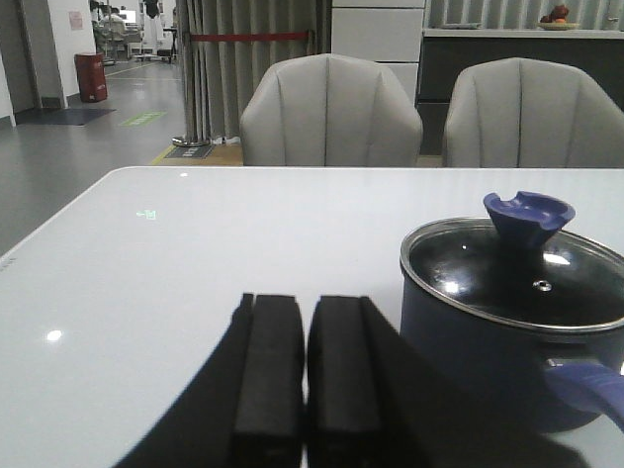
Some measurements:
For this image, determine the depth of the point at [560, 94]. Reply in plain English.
From where the picture was taken, the point at [560, 94] is about 128.5 cm away.
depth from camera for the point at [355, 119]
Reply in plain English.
In camera coordinates, the point at [355, 119] has a depth of 132.2 cm.
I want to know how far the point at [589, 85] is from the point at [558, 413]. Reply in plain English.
A string stretched from the point at [589, 85] to the point at [558, 413] would measure 121.5 cm.
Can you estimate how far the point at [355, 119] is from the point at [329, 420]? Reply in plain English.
The distance of the point at [329, 420] from the point at [355, 119] is about 129.8 cm.
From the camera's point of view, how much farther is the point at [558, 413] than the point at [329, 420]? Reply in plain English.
Subtracting the depth of the point at [329, 420] from that of the point at [558, 413] gives 24.6 cm.
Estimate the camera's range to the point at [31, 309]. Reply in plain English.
The point at [31, 309] sits 46.7 cm from the camera.
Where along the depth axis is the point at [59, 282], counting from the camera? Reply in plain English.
The estimated depth of the point at [59, 282] from the camera is 51.3 cm.
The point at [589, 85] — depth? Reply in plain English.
The depth at the point at [589, 85] is 126.8 cm.
